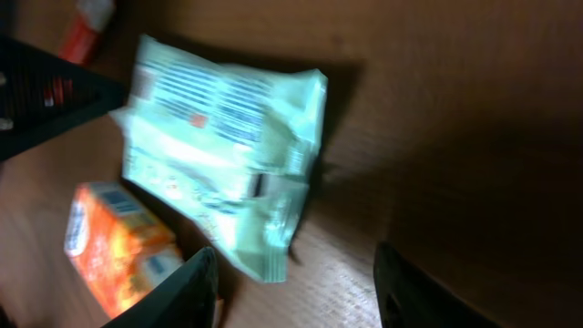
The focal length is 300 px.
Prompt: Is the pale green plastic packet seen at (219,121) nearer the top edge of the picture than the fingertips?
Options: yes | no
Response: yes

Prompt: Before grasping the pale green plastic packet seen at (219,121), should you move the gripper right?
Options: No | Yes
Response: No

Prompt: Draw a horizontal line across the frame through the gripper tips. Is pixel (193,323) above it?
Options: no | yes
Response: no

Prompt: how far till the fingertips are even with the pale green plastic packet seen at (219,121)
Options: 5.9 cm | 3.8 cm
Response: 3.8 cm

